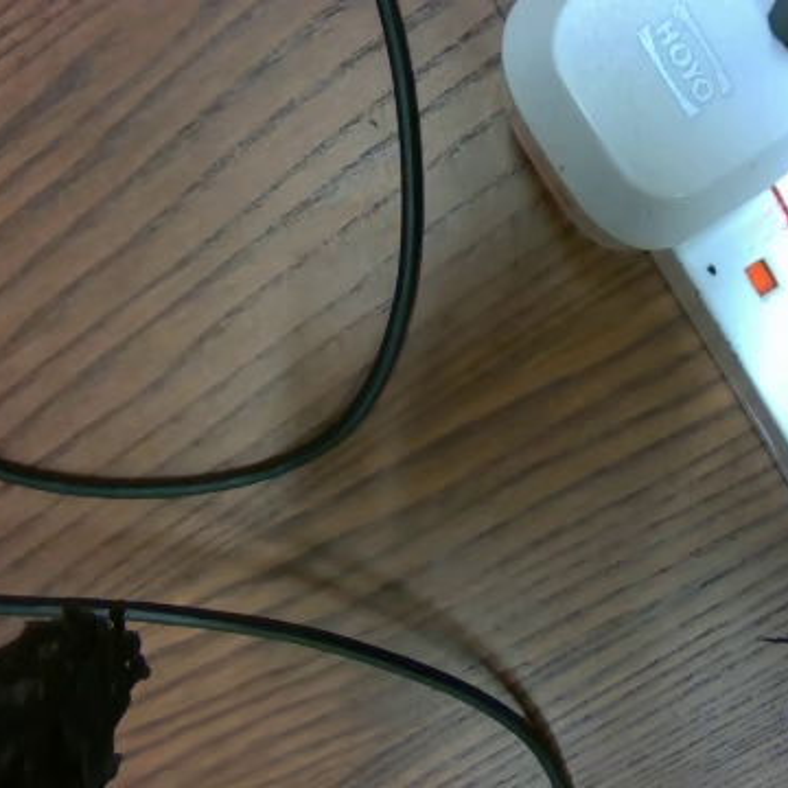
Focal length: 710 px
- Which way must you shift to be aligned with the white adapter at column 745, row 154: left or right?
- right
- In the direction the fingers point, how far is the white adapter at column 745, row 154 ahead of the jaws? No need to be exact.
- 5 centimetres
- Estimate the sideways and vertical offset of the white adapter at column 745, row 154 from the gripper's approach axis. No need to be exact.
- right 4 centimetres and up 6 centimetres
